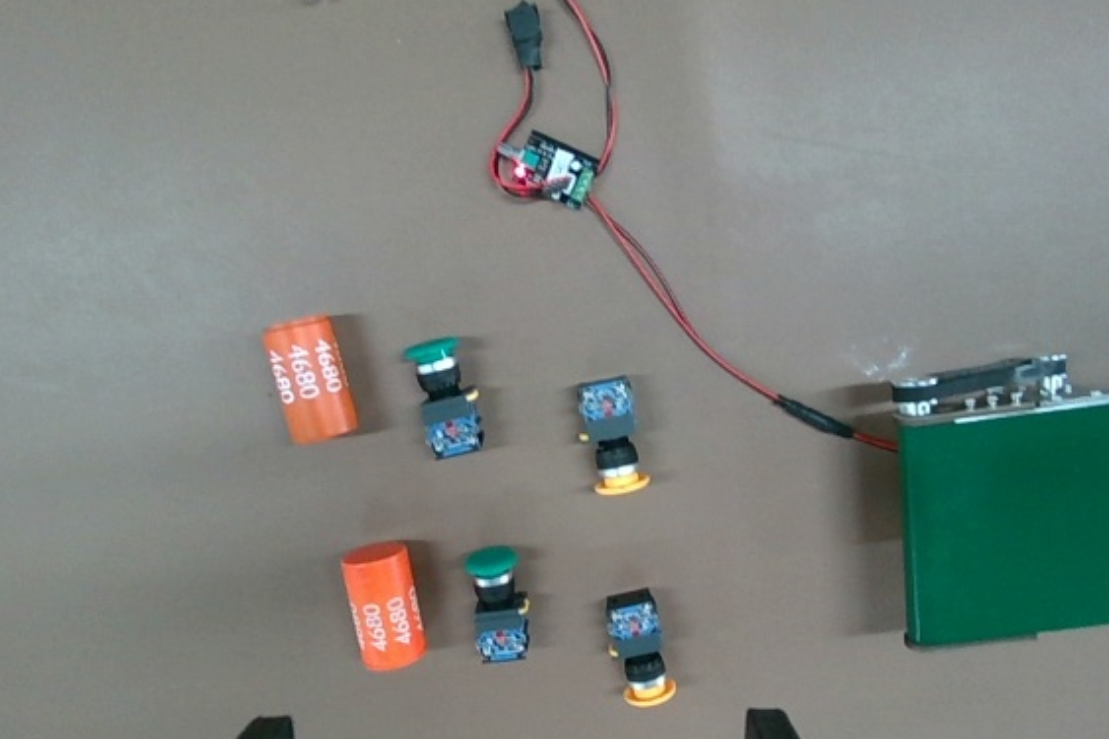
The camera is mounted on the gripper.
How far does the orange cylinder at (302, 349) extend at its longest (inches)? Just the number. 3.2
